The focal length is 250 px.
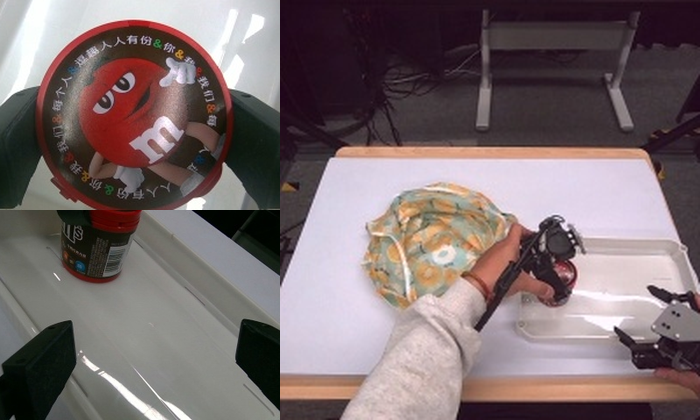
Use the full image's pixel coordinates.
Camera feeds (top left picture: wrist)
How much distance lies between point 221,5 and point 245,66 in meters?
0.043

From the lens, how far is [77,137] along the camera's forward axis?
0.072 meters

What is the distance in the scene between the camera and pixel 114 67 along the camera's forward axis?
7.5cm

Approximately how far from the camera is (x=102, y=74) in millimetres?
74

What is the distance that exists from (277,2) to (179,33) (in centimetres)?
13.2

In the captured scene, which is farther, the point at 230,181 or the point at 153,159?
the point at 230,181

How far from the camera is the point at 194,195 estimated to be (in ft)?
0.245

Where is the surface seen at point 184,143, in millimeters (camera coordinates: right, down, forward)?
(13, 11, 75)

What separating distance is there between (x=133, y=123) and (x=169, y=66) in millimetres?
20

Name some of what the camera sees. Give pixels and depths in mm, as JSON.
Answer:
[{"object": "red candy tub", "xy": [134, 121], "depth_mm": 73}]

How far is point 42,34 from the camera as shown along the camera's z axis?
0.521 ft

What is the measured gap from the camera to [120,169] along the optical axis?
0.235ft

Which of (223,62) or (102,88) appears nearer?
(102,88)

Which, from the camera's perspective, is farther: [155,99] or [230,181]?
[230,181]

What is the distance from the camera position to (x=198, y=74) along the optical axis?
78 millimetres

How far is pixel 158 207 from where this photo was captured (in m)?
0.073

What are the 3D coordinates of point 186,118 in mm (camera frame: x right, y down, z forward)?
(13, 4, 75)

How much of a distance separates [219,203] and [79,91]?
125 millimetres
